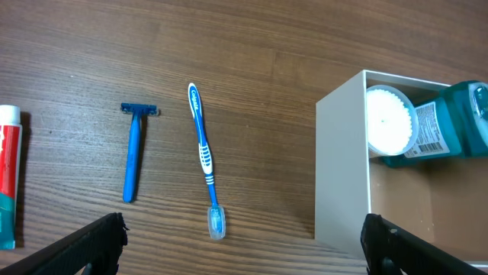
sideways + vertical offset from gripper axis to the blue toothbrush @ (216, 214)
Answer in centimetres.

Left 3.1cm, down 12.4cm

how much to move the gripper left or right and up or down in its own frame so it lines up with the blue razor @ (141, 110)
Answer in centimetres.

Left 12.0cm, down 2.5cm

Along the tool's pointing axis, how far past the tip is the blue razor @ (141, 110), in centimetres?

20.2cm

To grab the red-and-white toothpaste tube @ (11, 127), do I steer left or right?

Left

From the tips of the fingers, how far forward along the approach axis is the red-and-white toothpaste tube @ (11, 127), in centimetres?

16.0cm

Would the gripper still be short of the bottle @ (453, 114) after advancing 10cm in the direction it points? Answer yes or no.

Yes

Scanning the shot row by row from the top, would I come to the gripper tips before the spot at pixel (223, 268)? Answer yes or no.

Yes

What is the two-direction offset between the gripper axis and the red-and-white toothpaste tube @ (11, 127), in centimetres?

Left 24.0cm, down 2.8cm

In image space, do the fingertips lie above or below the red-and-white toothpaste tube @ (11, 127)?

Below

